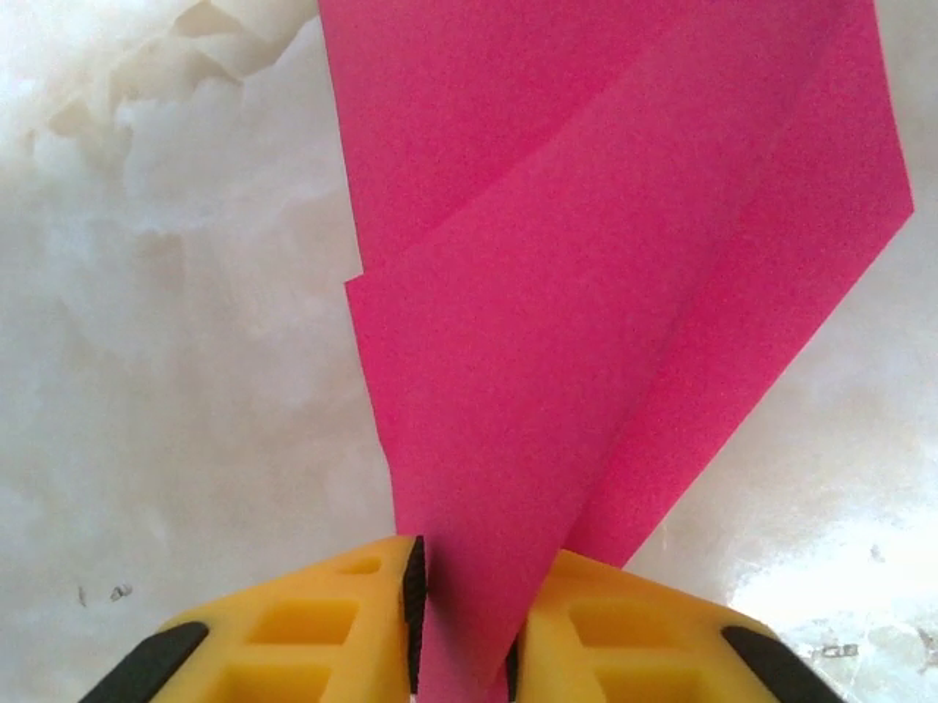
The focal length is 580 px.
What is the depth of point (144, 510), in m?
0.121
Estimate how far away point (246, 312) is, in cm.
11.6
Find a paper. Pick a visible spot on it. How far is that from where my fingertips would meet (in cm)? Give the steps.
Where the fingertips would meet: at (464, 566), depth ~ 9.4 cm
Paper: at (535, 384), depth ~ 7.7 cm
Ahead = object depth - fingertip depth = 7.7 - 9.4 = -1.7 cm
Right of the fingertips ~ 0.9 cm
Down from the fingertips ~ -3.1 cm
Total distance = sqrt(ahead**2 + right**2 + down**2) = sqrt((-1.7)**2 + 0.9**2 + (-3.1)**2) = 3.6 cm
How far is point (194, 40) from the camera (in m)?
0.118
